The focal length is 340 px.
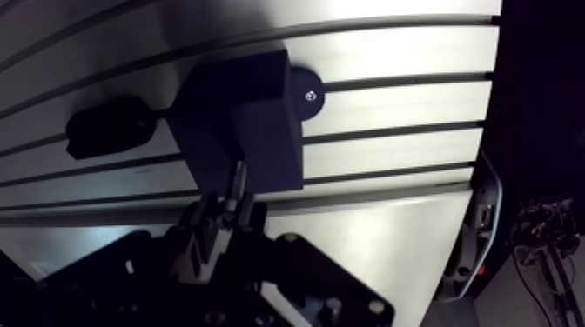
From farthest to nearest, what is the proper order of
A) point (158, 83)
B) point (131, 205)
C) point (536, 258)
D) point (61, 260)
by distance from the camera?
1. point (536, 258)
2. point (61, 260)
3. point (131, 205)
4. point (158, 83)

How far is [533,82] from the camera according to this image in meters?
1.173

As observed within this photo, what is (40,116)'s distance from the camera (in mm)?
274

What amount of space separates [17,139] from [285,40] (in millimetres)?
329

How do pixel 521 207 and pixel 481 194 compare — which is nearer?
pixel 481 194

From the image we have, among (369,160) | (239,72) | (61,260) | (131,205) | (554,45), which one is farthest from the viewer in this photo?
(554,45)

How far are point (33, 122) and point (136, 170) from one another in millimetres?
134

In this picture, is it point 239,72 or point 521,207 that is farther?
point 521,207

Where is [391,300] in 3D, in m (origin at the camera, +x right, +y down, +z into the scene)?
(0.166, 0.207, 0.495)

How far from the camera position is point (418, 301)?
0.498 metres

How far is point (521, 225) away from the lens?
166.5 cm

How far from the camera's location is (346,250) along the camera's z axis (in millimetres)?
390

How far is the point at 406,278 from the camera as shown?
1.448 ft

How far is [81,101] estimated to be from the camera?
264 millimetres

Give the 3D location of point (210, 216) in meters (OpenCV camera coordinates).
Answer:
(-0.038, 0.022, 0.159)

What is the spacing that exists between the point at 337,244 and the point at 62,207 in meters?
0.368

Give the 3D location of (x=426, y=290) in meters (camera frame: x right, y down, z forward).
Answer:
(0.214, 0.184, 0.468)

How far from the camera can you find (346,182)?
324mm

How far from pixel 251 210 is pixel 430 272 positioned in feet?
1.200

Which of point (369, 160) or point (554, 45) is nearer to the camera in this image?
point (369, 160)

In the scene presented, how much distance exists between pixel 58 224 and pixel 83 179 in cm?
11.9

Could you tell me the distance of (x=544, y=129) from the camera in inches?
52.89

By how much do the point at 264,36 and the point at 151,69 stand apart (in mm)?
95
